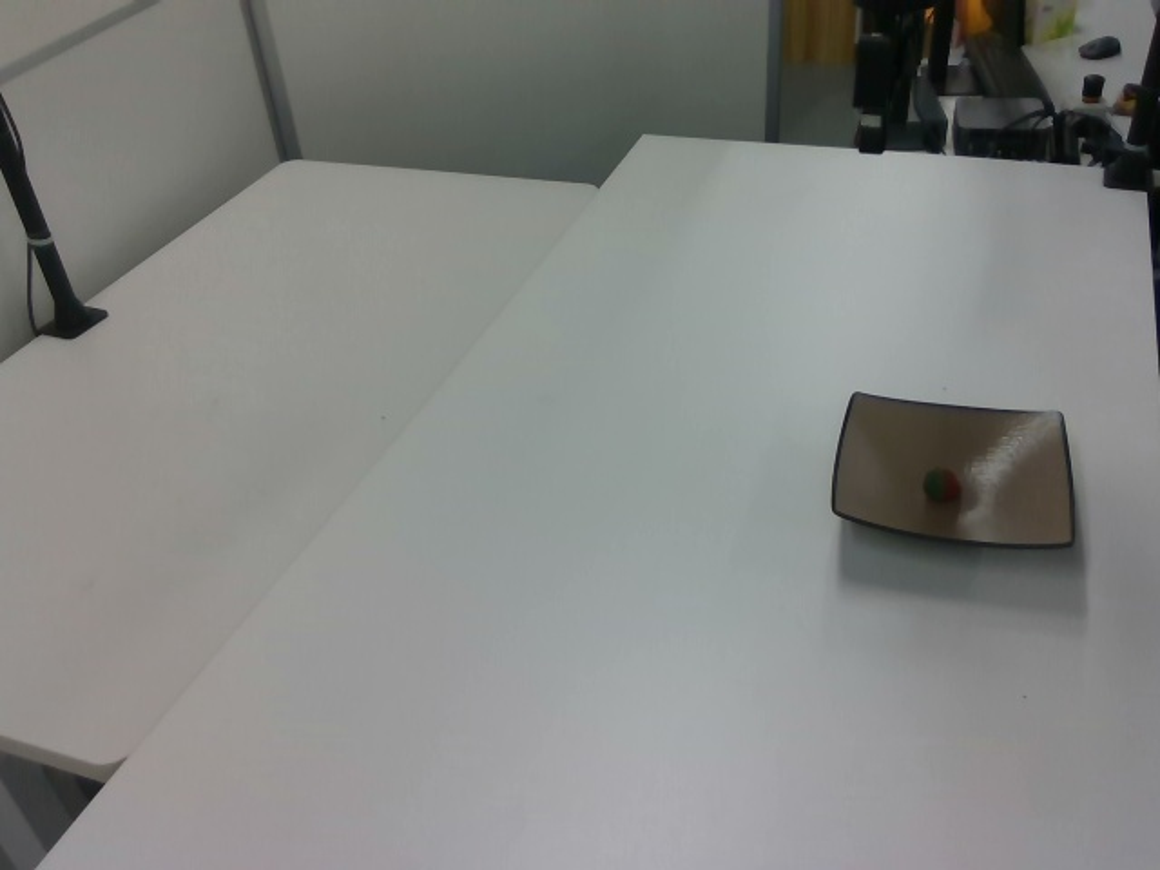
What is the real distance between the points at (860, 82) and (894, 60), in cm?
4.7
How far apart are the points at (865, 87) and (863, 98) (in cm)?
2.4
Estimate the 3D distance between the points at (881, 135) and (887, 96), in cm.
3.4
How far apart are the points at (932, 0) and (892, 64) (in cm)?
5.7
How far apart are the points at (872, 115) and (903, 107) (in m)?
0.10
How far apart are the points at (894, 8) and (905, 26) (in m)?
0.04
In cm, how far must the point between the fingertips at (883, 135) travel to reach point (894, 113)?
4.4
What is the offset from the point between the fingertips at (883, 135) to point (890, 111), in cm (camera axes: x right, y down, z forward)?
1.5, -3.0, 2.9
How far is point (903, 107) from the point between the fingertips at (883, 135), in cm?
4.6
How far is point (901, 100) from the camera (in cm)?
102.7
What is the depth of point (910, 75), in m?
1.01
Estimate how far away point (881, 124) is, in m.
0.95
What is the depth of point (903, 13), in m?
0.91
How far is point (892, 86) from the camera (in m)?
0.94
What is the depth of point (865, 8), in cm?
92.7
